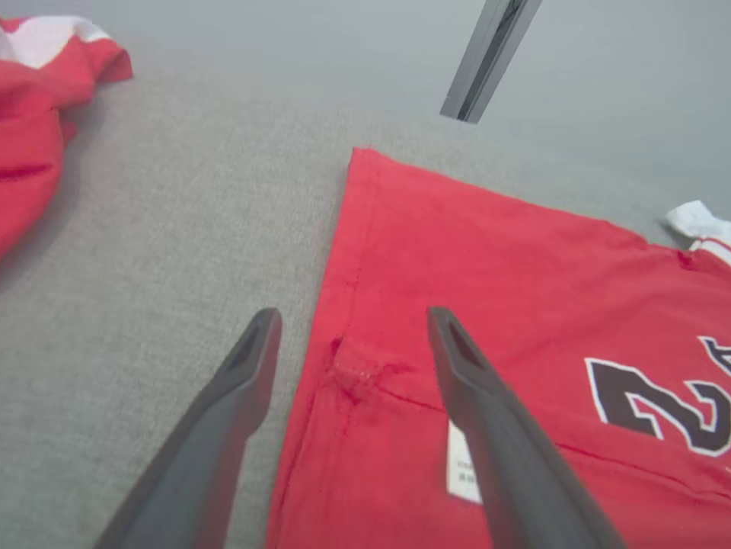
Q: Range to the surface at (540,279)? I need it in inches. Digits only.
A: 8.3
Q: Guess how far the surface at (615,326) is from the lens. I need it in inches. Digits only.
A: 8.0
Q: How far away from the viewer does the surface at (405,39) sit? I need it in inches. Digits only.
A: 22.2
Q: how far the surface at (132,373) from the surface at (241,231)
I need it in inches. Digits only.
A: 3.4
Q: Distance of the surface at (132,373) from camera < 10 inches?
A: Yes
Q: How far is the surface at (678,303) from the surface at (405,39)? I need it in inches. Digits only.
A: 20.3
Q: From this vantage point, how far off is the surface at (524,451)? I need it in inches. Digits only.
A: 2.4
